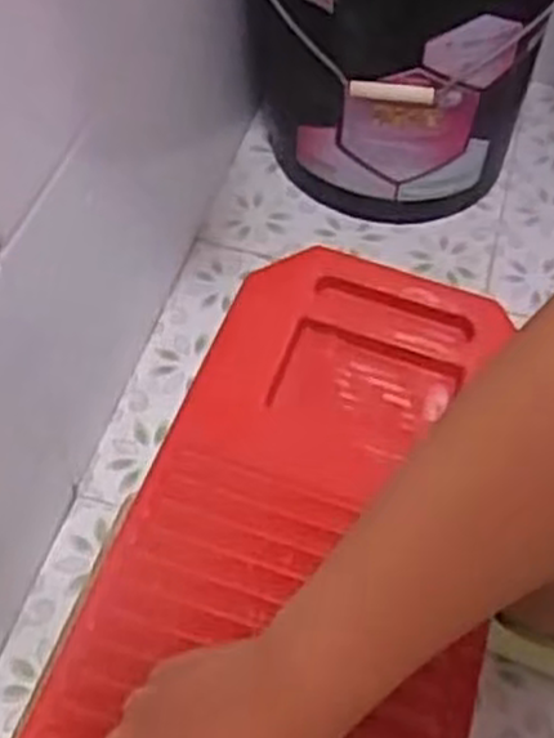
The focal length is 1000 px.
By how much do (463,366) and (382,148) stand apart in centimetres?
40.6

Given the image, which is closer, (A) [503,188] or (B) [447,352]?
(B) [447,352]

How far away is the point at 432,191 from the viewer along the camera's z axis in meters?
1.032

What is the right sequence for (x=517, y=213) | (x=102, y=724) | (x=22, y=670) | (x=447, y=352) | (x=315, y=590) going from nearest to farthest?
(x=315, y=590)
(x=102, y=724)
(x=447, y=352)
(x=22, y=670)
(x=517, y=213)

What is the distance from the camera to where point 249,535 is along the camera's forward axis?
1.763 feet

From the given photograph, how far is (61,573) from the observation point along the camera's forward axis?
0.825 meters

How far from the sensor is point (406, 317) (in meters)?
0.651

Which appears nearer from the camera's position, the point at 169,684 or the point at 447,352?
the point at 169,684

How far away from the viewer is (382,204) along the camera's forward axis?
1.045m

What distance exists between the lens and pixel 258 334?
2.029 feet

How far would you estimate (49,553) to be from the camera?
833 mm

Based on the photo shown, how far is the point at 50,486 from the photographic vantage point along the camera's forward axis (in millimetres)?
842

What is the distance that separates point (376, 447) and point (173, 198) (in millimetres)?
545

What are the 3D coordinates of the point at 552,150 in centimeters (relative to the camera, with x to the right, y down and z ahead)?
(32.9, -26.1, 115.4)

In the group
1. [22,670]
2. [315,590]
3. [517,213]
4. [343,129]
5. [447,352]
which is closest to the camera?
[315,590]

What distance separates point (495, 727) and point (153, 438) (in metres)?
0.373

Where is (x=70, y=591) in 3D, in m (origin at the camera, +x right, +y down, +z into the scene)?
(-0.161, 0.173, 0.816)

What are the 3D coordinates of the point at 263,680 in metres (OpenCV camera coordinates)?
(-0.004, 0.113, 0.378)

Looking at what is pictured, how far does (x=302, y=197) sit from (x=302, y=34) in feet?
0.744

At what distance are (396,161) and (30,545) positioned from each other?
1.640ft

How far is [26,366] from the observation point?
80.6 centimetres

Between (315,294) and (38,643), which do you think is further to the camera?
(38,643)

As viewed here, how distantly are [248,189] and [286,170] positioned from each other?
0.187ft
